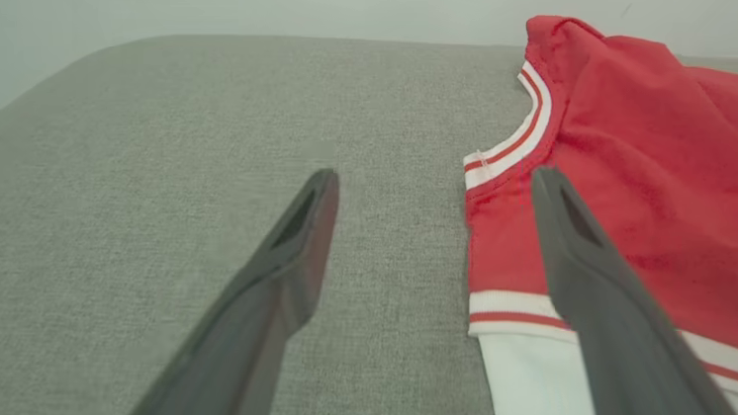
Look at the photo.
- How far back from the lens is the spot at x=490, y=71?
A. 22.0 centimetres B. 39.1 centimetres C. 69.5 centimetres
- B. 39.1 centimetres
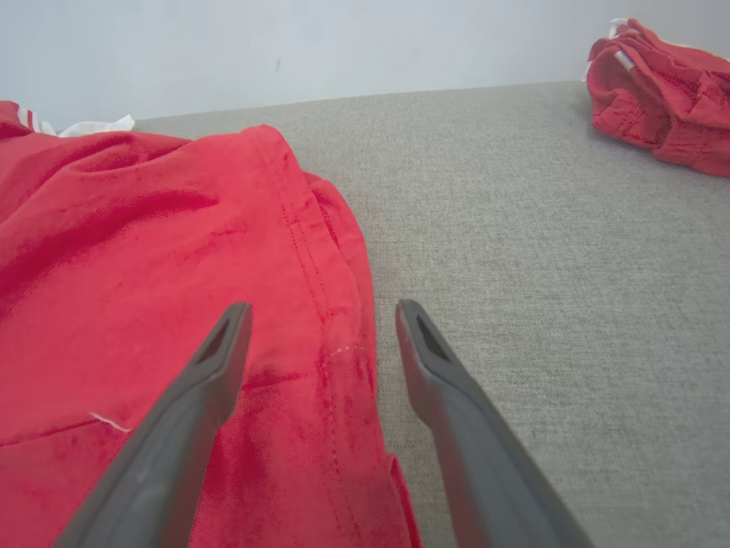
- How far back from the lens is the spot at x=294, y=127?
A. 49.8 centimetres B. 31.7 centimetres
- B. 31.7 centimetres
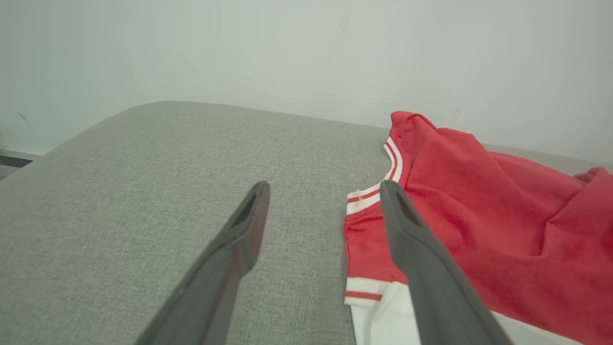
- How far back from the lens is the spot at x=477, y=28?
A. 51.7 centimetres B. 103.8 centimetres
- A. 51.7 centimetres
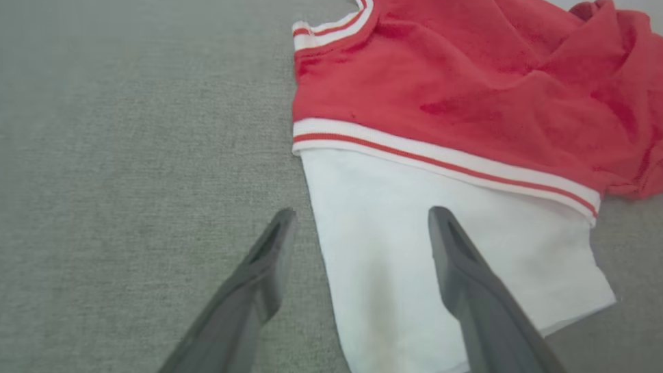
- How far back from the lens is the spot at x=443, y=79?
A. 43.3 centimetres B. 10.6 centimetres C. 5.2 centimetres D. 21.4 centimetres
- D. 21.4 centimetres
